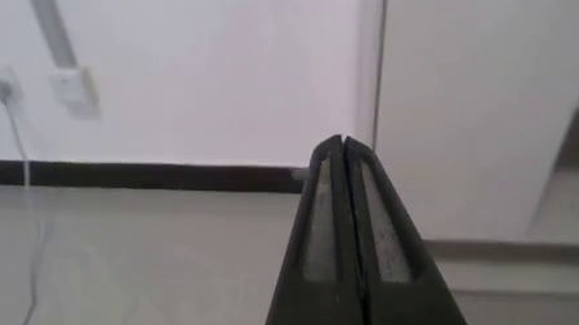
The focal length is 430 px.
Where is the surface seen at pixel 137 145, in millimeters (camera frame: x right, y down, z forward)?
(-296, -33, 850)

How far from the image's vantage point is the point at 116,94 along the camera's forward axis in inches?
31.20

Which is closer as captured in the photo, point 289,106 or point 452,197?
point 452,197

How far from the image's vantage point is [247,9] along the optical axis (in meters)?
0.69

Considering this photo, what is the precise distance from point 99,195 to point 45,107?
19.9cm

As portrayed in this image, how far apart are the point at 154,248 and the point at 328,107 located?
408 millimetres

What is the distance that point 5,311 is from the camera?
71.0 centimetres

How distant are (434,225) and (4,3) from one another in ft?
2.53

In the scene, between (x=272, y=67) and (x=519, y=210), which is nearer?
(x=519, y=210)

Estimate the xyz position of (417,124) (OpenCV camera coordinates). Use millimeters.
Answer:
(152, -45, 500)

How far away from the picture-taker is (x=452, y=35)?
436 millimetres

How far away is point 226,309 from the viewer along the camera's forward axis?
68.6 cm

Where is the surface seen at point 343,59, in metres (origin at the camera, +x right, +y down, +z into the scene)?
(0.091, -0.173, 0.715)

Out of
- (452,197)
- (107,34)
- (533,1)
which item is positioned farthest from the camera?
(107,34)

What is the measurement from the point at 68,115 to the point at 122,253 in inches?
11.17

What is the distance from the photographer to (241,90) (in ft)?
2.51

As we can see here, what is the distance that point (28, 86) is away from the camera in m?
0.80

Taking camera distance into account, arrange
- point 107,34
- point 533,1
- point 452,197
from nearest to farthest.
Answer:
1. point 533,1
2. point 452,197
3. point 107,34

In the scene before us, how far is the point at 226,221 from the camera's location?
32.38 inches

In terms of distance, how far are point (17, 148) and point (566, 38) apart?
0.96 metres

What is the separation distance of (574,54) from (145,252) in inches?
28.15

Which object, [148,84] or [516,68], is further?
[148,84]

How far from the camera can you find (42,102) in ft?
2.68
